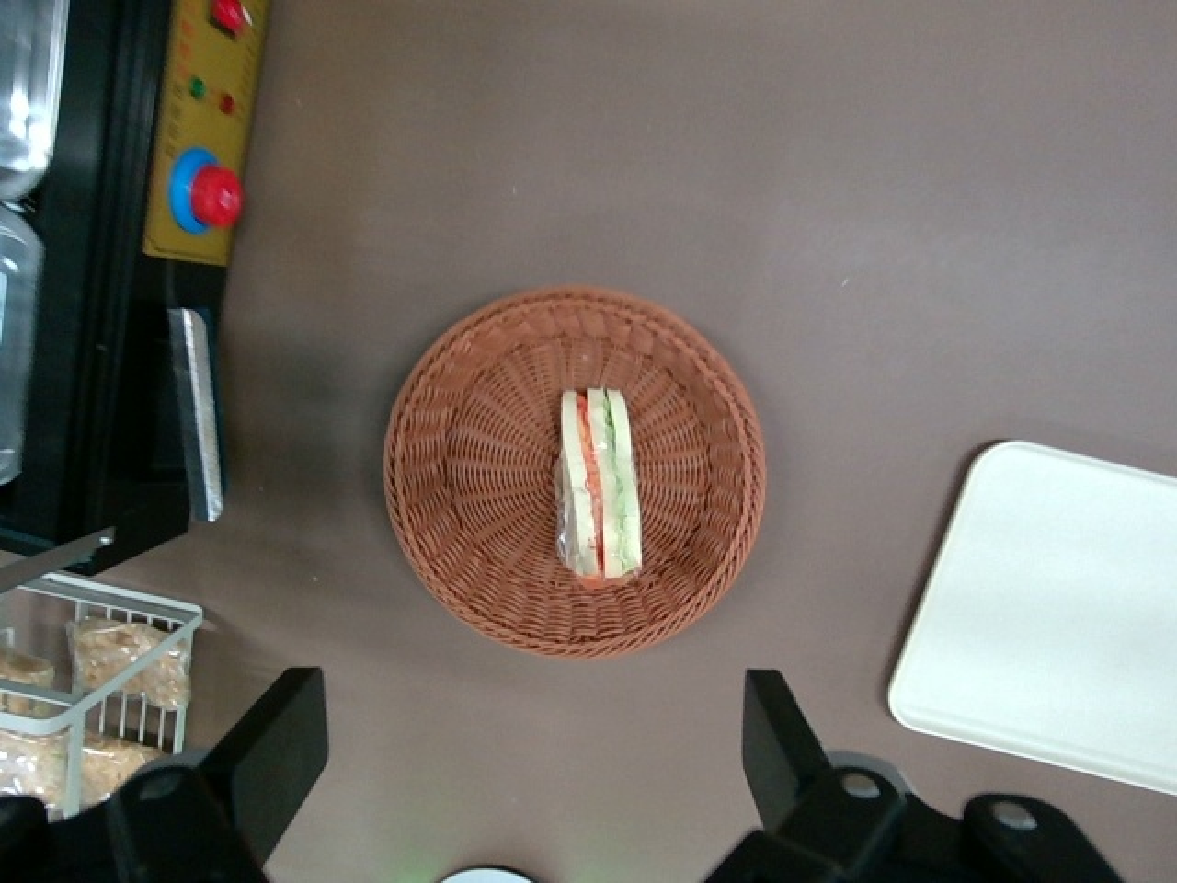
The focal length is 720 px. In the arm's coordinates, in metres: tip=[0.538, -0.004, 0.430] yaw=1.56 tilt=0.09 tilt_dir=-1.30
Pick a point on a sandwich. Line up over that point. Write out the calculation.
Sandwich: at (596, 481)
Spot straight below the gripper: (616, 425)
Error right in the picture ≈ -0.013 m
Error up in the picture ≈ -0.035 m
Picture right, in the arm's axes = (cos(yaw), sin(yaw)) = (cos(1.56), sin(1.56)) = (0.011, 1.000)
Picture up, in the arm's axes = (-sin(yaw), cos(yaw)) = (-1.000, 0.011)
Move = error right × picture right + error up × picture up = -0.013 × (0.011, 1.000) + (-0.035) × (-1.000, 0.011) = (0.035, -0.013) m
Goal = tip + move = (0.538, -0.004) + (0.035, -0.013) = (0.573, -0.017) m
Length of the move = √(0.035² + (-0.013)²) = 0.037 m
Lined up to begin with (within 0.02 m)? 0.037 ≥ 0.02, so no
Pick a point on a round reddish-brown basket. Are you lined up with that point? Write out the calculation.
Round reddish-brown basket: at (471, 488)
Spot straight below the gripper: (616, 425)
Error right in the picture ≈ -0.123 m
Error up in the picture ≈ -0.060 m
Picture right, in the arm's axes = (cos(yaw), sin(yaw)) = (cos(1.56), sin(1.56)) = (0.011, 1.000)
Picture up, in the arm's axes = (-sin(yaw), cos(yaw)) = (-1.000, 0.011)
Move = error right × picture right + error up × picture up = -0.123 × (0.011, 1.000) + (-0.060) × (-1.000, 0.011) = (0.059, -0.124) m
Goal = tip + move = (0.538, -0.004) + (0.059, -0.124) = (0.597, -0.128) m
Length of the move = √(0.059² + (-0.124)²) = 0.137 m
Lined up (within 0.02 m)? 0.137 ≥ 0.02, so no
